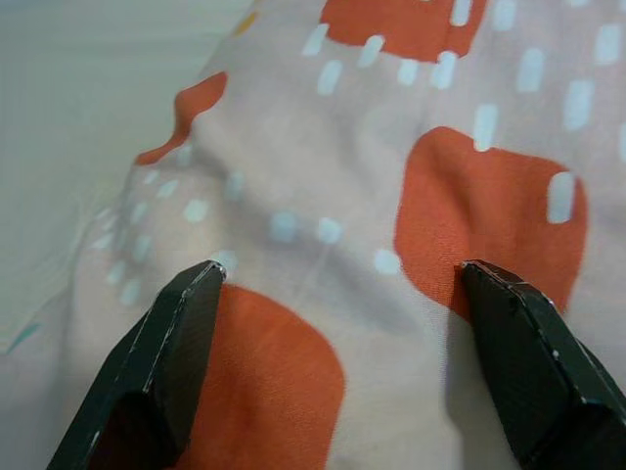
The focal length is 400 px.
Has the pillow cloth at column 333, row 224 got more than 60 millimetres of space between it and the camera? Yep.
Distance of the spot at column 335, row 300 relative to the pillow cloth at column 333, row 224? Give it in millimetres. Looks like 21 millimetres.
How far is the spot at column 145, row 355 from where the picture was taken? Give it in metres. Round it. 0.07 metres from the camera.
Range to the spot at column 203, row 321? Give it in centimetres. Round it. Around 9 centimetres.
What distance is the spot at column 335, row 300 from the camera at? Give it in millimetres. 103 millimetres or so.
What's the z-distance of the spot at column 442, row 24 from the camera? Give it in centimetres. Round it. The camera is 13 centimetres from the spot at column 442, row 24.
